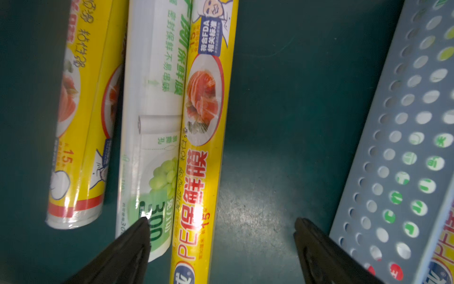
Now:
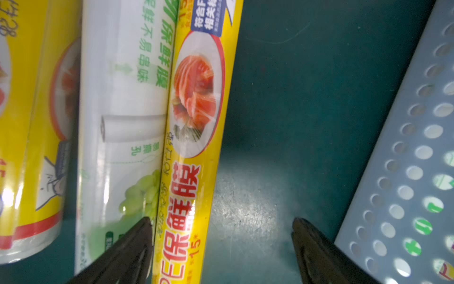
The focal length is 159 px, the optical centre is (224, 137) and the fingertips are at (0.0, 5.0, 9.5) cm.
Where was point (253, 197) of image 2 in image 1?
[255, 185]
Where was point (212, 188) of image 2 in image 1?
[218, 170]
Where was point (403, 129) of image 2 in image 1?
[380, 120]
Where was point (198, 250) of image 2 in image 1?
[208, 222]
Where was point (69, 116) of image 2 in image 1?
[112, 120]
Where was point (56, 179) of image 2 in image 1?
[102, 167]
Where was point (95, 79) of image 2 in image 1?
[134, 91]
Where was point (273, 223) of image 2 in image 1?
[274, 208]
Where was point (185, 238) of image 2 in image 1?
[197, 210]
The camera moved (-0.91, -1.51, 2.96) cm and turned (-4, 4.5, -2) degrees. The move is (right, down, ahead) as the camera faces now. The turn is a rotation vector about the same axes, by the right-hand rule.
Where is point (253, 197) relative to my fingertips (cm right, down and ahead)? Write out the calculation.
Match in image 1: (255, 185)
Lens distortion: small
Without the rotation = (255, 185) rotated by (4, -4.5, 2) degrees = (240, 173)
Disparity in y = 173 - 197 = -24 px
Pixels from centre = 173 - 137 = 36 px
Depth = (focal length * move down - pixels from centre * move ahead) / disparity = (159 * (-1.51) - 36 * 2.96) / (-24) = (-240.09 - 106.56) / (-24) = -346.65 / (-24) = 14.4 cm
Right of the camera ~ 2.6 cm
Down from the camera ~ 5.1 cm
Offset = (right, down, depth) - fingertips = (2.6, 5.1, 14.4) - (0.0, 5.0, 9.5) = (2.6, 0.1, 4.9) cm
Between the fingers? no
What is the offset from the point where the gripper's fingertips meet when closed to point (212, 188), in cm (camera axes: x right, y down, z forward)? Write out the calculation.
Match in image 1: (218, 170)
Lens distortion: small
Without the rotation = (218, 170) rotated by (4, -4.5, 2) degrees = (205, 158)
Disparity in y = 158 - 188 = -30 px
Pixels from centre = 158 - 137 = 21 px
Depth = (focal length * move down - pixels from centre * move ahead) / disparity = (159 * (-1.51) - 21 * 2.96) / (-30) = (-240.09 - 62.16) / (-30) = -302.25 / (-30) = 10.1 cm
Right of the camera = (x - centre x) * depth / focal length = (212 - 224) * 10.1 / 159 = -0.8 cm
Down from the camera = (y - centre y) * depth / focal length = (188 - 137) * 10.1 / 159 = 3.2 cm
Offset = (right, down, depth) - fingertips = (-0.8, 3.2, 10.1) - (0.0, 5.0, 9.5) = (-0.8, -1.8, 0.6) cm
Between the fingers? maybe
